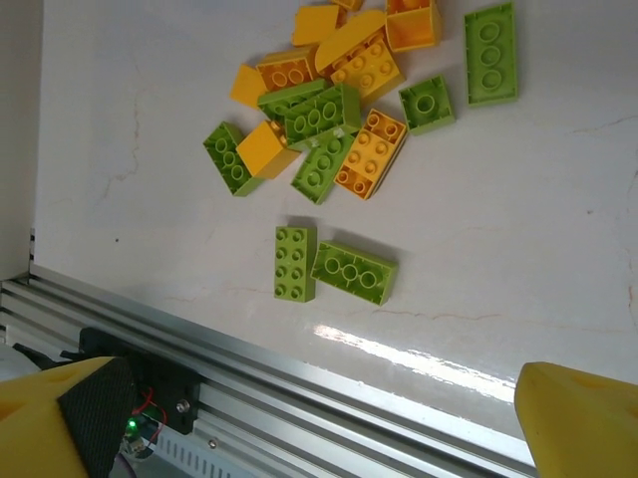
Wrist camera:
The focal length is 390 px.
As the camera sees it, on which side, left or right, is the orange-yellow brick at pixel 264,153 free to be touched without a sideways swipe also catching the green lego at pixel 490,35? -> left
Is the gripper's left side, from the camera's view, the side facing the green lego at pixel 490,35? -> no
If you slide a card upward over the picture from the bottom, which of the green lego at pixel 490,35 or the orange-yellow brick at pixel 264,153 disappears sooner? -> the orange-yellow brick
